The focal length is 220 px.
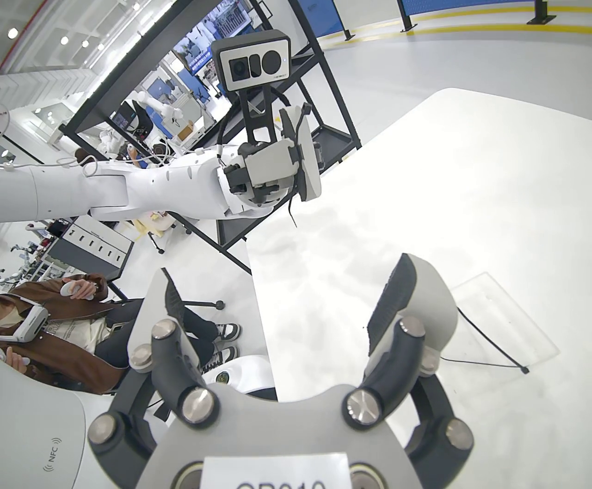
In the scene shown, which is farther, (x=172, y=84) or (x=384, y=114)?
(x=172, y=84)

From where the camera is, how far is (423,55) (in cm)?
177.1

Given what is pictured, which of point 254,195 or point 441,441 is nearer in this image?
point 441,441

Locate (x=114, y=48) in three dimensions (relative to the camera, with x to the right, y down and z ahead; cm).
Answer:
(-300.6, -331.5, 336.8)

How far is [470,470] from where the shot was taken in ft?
0.58

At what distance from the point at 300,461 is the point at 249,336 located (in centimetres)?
114.1

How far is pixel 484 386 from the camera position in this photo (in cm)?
20.5

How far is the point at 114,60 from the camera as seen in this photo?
347.6cm

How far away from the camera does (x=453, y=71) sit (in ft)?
4.77

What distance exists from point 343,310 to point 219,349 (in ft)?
3.08

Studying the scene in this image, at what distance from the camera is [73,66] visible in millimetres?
3430

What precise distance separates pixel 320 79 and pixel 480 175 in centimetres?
295.6

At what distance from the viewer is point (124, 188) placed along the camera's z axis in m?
0.40

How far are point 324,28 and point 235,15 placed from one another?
1.31m

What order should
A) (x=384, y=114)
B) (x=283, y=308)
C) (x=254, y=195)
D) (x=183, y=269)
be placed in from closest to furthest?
(x=254, y=195)
(x=283, y=308)
(x=384, y=114)
(x=183, y=269)

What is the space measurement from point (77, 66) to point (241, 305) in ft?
17.78

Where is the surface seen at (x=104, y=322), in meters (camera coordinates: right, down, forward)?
(-0.840, 0.354, 0.970)

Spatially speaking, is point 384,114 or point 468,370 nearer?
point 468,370

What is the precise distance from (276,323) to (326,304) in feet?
0.31

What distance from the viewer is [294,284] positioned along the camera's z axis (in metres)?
0.41

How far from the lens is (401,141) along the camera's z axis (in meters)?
0.46

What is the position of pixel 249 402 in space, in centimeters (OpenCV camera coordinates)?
(-1.2, 4.5, 6.3)

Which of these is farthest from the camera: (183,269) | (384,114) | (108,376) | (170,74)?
(170,74)
